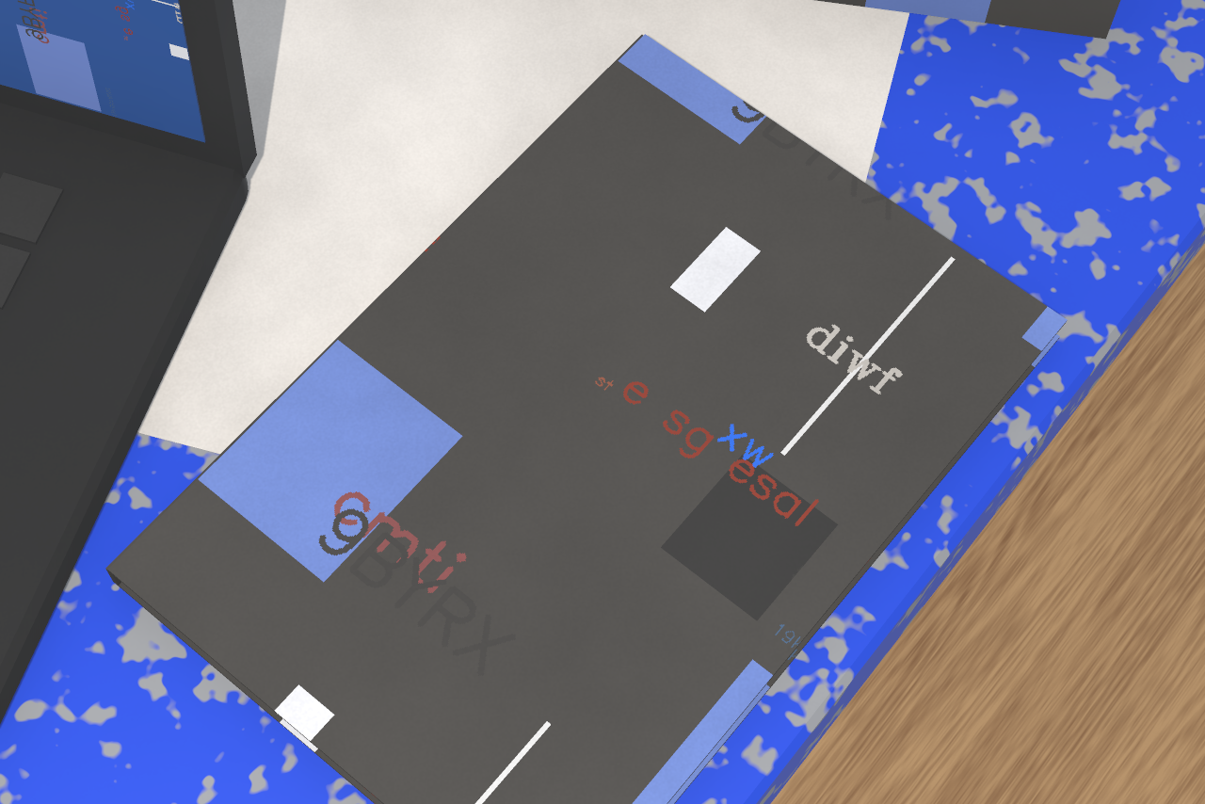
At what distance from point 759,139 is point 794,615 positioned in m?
0.13

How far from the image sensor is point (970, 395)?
48.8 centimetres

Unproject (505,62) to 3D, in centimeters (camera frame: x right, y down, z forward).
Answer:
(-2.6, -8.9, 54.1)

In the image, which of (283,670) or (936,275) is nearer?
(283,670)

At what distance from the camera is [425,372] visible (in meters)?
0.49

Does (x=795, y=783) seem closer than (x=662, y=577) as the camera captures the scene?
No

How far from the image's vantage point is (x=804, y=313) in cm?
49.7

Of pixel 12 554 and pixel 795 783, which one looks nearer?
pixel 12 554

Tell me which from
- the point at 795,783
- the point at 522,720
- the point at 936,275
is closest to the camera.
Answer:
the point at 522,720

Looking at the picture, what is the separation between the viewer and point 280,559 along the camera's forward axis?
0.47 meters

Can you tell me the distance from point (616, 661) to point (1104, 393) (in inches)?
34.93

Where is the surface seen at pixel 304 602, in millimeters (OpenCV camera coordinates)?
(-67, 45, 464)

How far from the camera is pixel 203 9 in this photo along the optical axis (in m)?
0.46

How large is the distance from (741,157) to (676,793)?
164mm

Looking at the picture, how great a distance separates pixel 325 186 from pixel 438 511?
3.93 inches

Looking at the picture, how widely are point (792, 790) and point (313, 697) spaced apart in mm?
756

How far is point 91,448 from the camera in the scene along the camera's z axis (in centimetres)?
47.7

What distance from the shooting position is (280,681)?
45.6cm

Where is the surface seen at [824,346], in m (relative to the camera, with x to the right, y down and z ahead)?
(0.053, -0.013, 0.493)

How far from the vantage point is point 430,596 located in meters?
0.47

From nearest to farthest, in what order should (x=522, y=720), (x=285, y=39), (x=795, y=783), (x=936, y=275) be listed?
(x=522, y=720) < (x=936, y=275) < (x=285, y=39) < (x=795, y=783)

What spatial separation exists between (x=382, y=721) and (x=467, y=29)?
194 millimetres

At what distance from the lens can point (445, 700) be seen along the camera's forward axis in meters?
0.45
